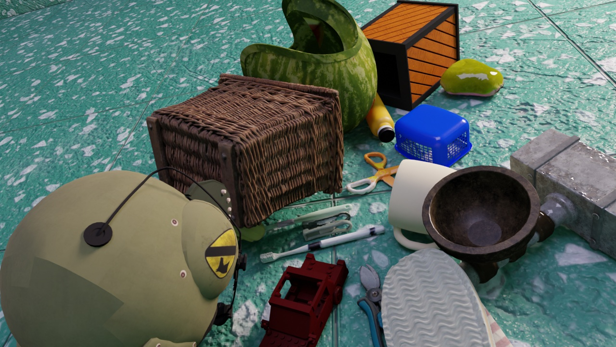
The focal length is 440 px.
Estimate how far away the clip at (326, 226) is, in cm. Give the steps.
Opposite edges: (302, 232), (350, 220)
Real size across the line of sight: about 7.4 cm
Size in the image = sqrt((350 - 302)^2 + (232 - 220)^2) = 49 px
Depth = focal length * real size / size in the image = 440 * 7.4 / 49 = 66.4 cm
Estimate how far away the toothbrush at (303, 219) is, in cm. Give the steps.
Opposite edges: (265, 228), (352, 207)
Real size across the line of sight: about 14.0 cm
Size in the image = sqrt((352 - 265)^2 + (228 - 207)^2) = 89 px
Depth = focal length * real size / size in the image = 440 * 14.0 / 89 = 69.2 cm
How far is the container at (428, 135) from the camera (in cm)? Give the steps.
Opposite edges: (395, 144), (472, 144)
Real size across the line of sight: about 12.9 cm
Size in the image = 472 - 395 = 77 px
Depth = focal length * real size / size in the image = 440 * 12.9 / 77 = 73.7 cm
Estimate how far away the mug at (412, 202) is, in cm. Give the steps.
Opposite edges: (428, 162), (408, 248)
Real size across the line of sight: about 11.9 cm
Size in the image = sqrt((428 - 408)^2 + (248 - 162)^2) = 88 px
Depth = focal length * real size / size in the image = 440 * 11.9 / 88 = 59.5 cm
